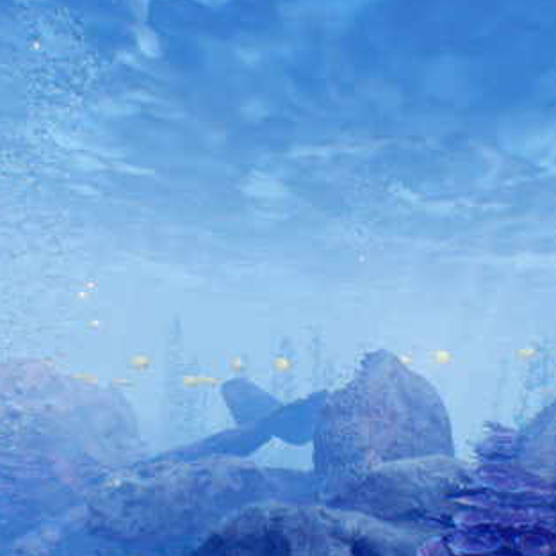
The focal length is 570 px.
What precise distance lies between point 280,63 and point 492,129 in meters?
6.85

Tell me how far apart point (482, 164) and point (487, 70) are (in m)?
5.84

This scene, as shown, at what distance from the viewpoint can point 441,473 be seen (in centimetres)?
788

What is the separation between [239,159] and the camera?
22711 millimetres

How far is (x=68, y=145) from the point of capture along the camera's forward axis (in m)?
23.4

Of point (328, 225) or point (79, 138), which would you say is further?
point (328, 225)

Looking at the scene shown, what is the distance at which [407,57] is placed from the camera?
15082 millimetres

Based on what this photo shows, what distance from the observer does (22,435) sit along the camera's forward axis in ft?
48.6

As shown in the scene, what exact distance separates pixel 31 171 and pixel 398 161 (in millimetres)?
16153

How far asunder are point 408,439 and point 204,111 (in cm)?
1301

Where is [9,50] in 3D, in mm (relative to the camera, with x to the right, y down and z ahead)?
(-7178, -5974, 17365)

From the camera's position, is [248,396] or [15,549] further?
[248,396]

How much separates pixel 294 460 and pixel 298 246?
12.5 m

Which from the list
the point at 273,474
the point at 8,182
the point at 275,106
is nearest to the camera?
the point at 273,474

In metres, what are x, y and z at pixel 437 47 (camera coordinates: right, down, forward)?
(3.93, -5.45, 14.50)

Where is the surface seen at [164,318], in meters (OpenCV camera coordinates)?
(-15.12, 6.01, 79.59)

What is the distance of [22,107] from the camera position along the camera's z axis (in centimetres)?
2076

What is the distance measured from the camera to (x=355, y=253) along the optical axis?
113ft

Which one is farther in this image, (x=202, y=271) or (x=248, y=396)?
(x=202, y=271)

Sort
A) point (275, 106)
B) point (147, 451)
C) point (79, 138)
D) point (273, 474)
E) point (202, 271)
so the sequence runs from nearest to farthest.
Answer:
point (273, 474) → point (147, 451) → point (275, 106) → point (79, 138) → point (202, 271)

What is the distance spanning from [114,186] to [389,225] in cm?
1294

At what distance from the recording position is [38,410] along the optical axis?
15.3 metres

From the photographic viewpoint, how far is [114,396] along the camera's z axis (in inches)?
952
